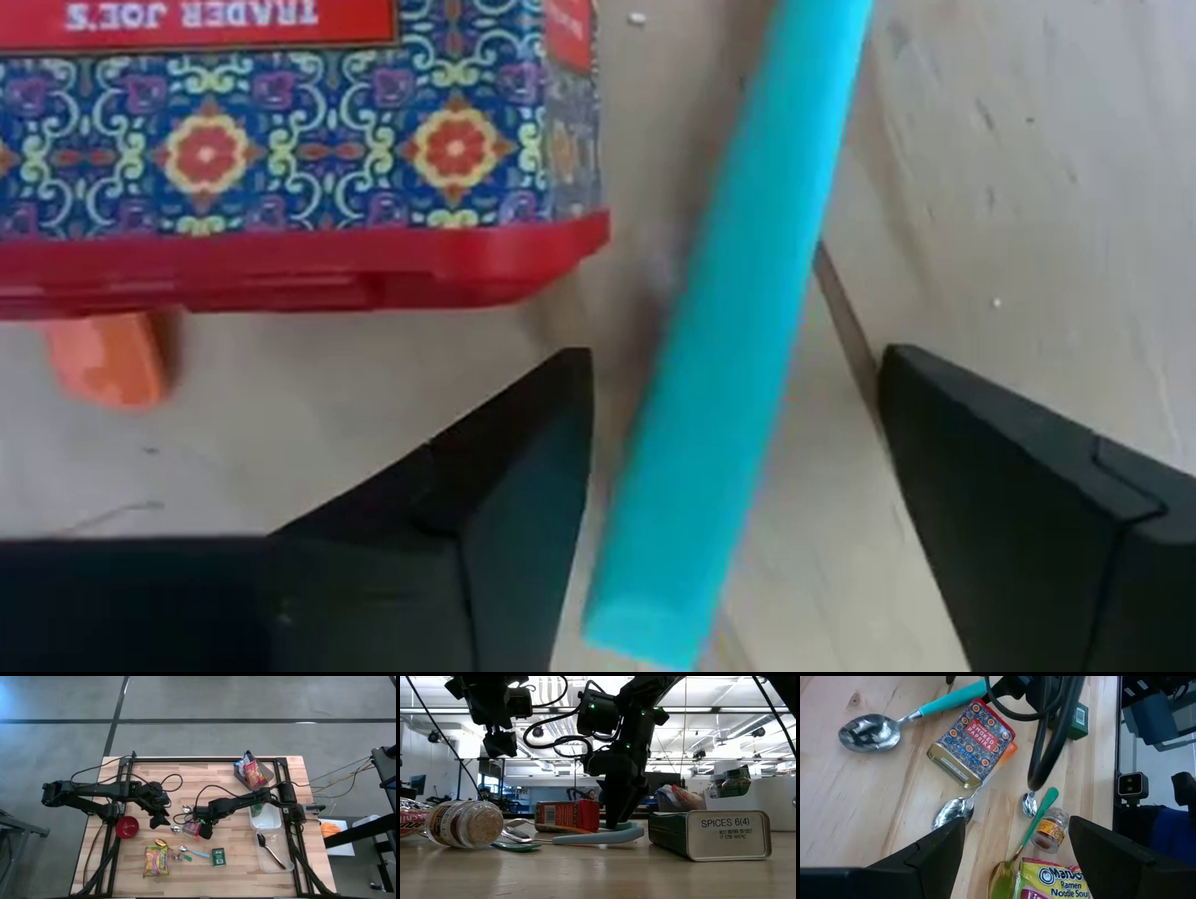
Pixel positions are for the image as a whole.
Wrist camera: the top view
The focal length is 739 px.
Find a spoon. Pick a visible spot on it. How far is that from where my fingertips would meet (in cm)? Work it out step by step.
Where the fingertips would meet: pixel (757, 388), depth ≈ 10.9 cm
Spoon: pixel (734, 245), depth ≈ 9.0 cm
Forward = object depth - fingertip depth = 9.0 - 10.9 = -1.9 cm
Right of the fingertips ≈ -0.5 cm
Down from the fingertips ≈ -2.0 cm
Total distance = sqrt(forward^2 + right^2 + down^2) = sqrt((-1.9)^2 + (-0.5)^2 + (-2.0)^2) = 2.8 cm
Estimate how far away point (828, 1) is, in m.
0.088
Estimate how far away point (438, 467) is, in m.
0.069
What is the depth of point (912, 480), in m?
0.104
